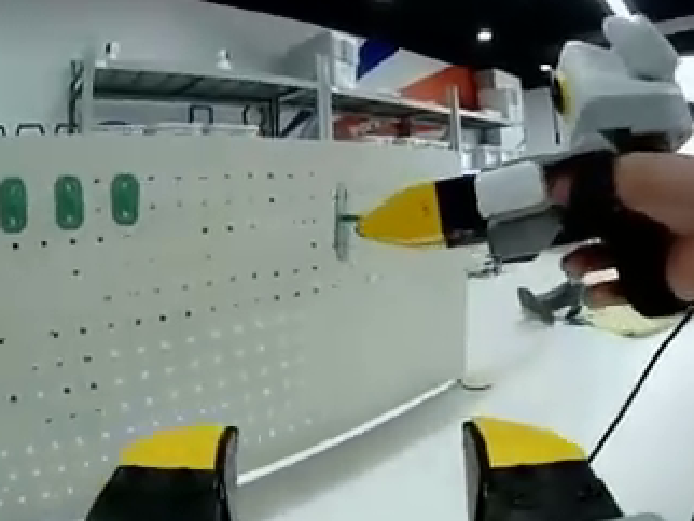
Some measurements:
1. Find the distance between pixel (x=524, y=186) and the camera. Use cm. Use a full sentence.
Measured from the camera, pixel (x=524, y=186) is 18.5 centimetres away.
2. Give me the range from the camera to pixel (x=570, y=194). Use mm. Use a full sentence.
Pixel (x=570, y=194) appears at a camera distance of 185 millimetres.
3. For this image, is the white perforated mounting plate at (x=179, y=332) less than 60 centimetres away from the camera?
yep
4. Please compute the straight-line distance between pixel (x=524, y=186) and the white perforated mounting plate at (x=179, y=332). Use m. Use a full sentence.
Measured point to point, pixel (x=524, y=186) and the white perforated mounting plate at (x=179, y=332) are 0.339 metres apart.
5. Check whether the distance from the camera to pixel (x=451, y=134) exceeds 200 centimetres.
yep
